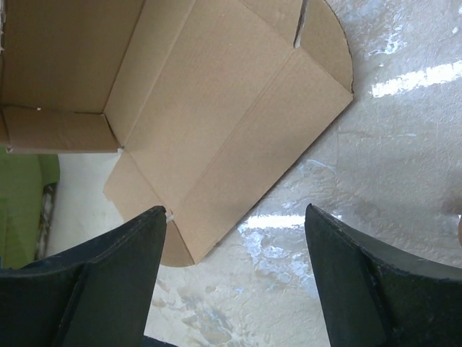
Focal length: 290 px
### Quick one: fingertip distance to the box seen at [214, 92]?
10.5 cm

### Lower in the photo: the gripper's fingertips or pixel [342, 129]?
the gripper's fingertips

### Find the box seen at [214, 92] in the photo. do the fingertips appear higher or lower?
lower

